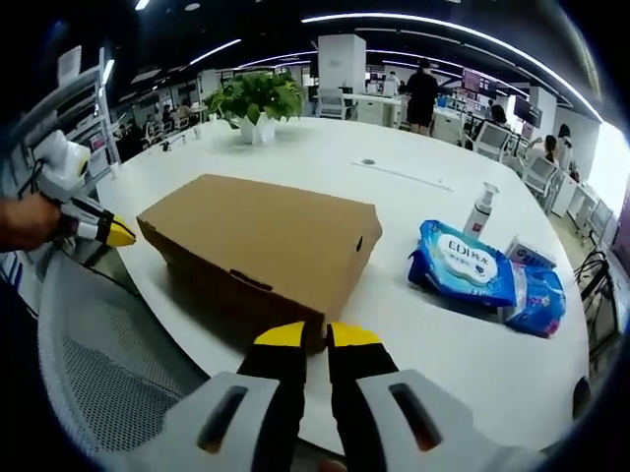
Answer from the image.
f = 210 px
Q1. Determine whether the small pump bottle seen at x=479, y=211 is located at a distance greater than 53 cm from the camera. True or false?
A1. false

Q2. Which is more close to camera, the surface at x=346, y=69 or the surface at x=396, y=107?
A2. the surface at x=396, y=107

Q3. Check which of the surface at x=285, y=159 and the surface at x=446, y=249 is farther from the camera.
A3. the surface at x=285, y=159

